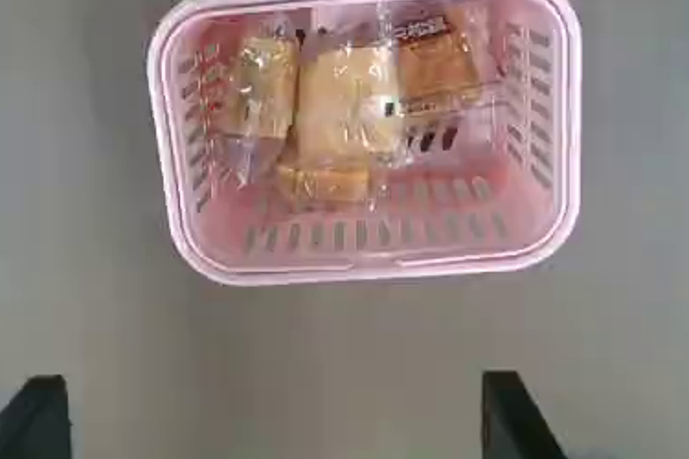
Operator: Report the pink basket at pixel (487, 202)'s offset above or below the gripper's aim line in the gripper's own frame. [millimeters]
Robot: Shift 50 millimeters down.
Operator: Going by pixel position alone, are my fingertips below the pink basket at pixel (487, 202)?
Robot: Yes.
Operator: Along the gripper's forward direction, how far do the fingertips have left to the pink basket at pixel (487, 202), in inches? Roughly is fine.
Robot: Around 16 inches to go.
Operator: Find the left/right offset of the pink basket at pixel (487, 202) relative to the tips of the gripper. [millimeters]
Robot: Estimate: 138 millimeters to the right.
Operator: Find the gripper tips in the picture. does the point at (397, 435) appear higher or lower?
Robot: In the picture, the point at (397, 435) appears lower than the gripper tips.
